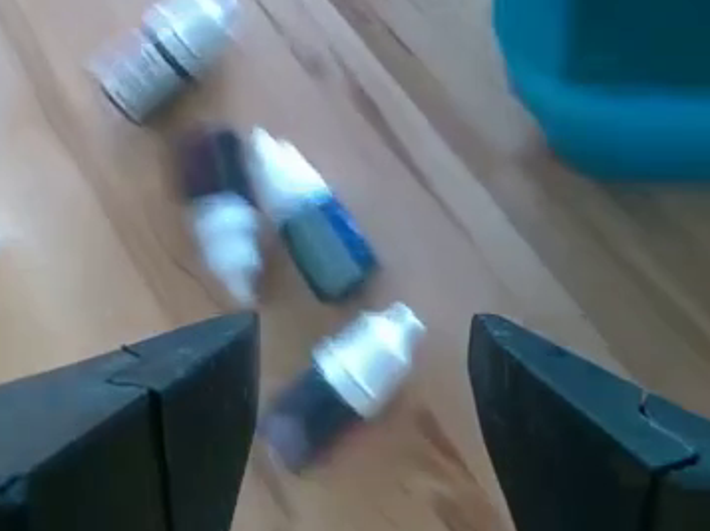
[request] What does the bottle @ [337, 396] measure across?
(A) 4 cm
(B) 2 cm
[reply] B
